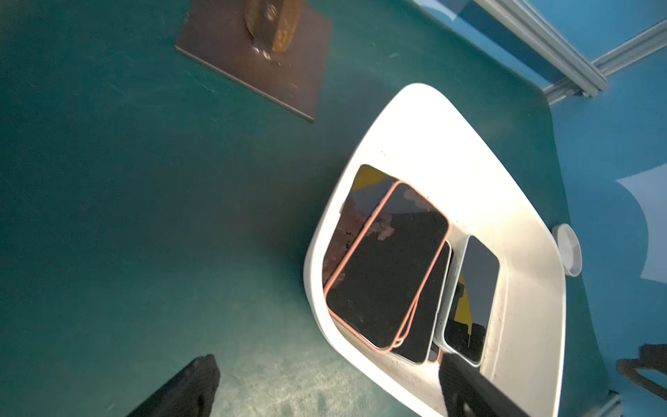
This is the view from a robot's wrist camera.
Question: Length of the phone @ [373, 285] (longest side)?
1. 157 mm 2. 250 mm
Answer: 1

